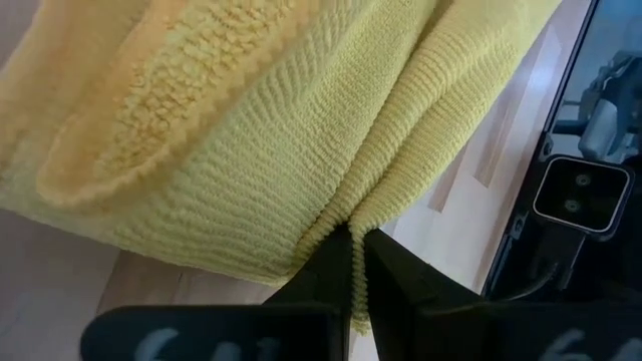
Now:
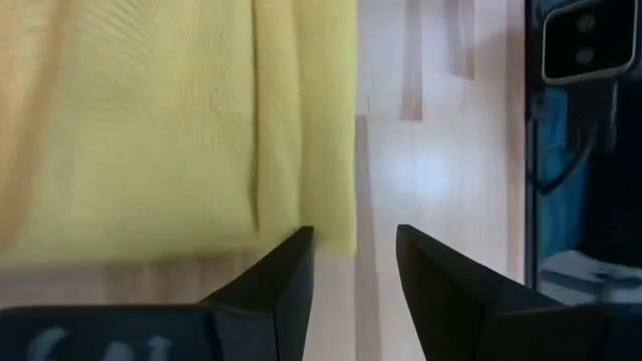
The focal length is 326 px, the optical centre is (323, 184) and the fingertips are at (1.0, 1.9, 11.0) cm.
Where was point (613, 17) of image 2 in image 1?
[605, 186]
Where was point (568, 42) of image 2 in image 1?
[563, 188]
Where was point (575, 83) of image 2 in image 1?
[554, 223]
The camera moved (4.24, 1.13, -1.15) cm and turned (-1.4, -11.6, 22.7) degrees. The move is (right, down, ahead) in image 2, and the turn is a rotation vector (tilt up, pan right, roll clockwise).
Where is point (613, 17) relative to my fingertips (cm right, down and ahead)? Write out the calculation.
Match in image 1: (605, 186)
Lens distortion: small
Without the rotation = (605, 186) rotated by (1.4, 11.6, -22.7) degrees = (717, 28)
Parallax in x = 717 − 613 = 104 px
Pixels from centre = 717 − 323 = 394 px
Depth = (focal length × move right − pixels from centre × move ahead) / parallax = (326 × 4.24 − 394 × (-1.15)) / 104 = (1382.24 − (-453.1)) / 104 = 1835.34 / 104 = 17.6 cm
Right of the camera ≈ 15.8 cm
Down from the camera ≈ -9.1 cm
From the fingertips = (right, down, depth) − fingertips = (15.8, -9.1, 17.6) − (1.0, 1.9, 11.0) = (14.8, -11.0, 6.6) cm
Between the fingers? no
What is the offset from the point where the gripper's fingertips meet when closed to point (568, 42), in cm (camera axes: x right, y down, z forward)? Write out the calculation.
Match in image 1: (563, 188)
Lens distortion: small
Without the rotation = (563, 188) rotated by (1.4, 11.6, -22.7) degrees = (660, 54)
Parallax in x = 660 − 568 = 92 px
Pixels from centre = 660 − 323 = 337 px
Depth = (focal length × move right − pixels from centre × move ahead) / parallax = (326 × 4.24 − 337 × (-1.15)) / 92 = (1382.24 − (-387.55)) / 92 = 1769.79 / 92 = 19.2 cm
Right of the camera ≈ 14.6 cm
Down from the camera ≈ -8.5 cm
From the fingertips = (right, down, depth) − fingertips = (14.6, -8.5, 19.2) − (1.0, 1.9, 11.0) = (13.6, -10.4, 8.2) cm
Between the fingers? no
